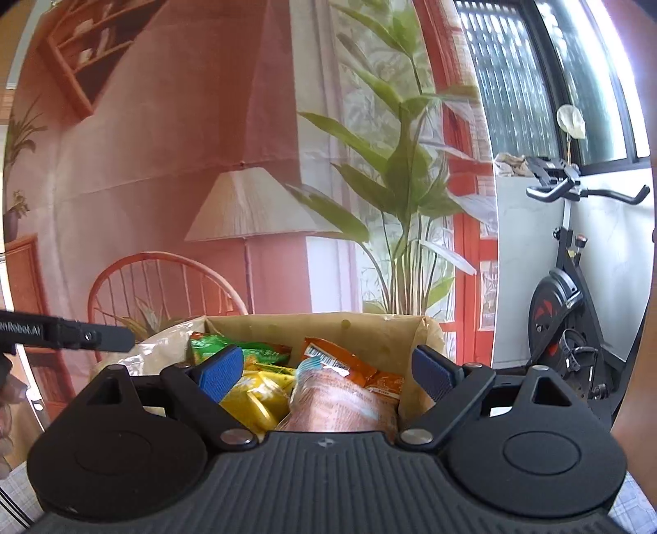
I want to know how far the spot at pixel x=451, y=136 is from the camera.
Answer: 51.0 cm
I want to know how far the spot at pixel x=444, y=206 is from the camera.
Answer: 53.1 cm
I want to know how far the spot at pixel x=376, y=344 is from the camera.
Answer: 31.6 cm
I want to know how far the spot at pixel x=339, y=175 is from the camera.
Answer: 51.6 cm
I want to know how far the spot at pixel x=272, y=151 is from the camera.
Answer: 49.8 cm
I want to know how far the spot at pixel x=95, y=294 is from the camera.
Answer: 51.7 cm
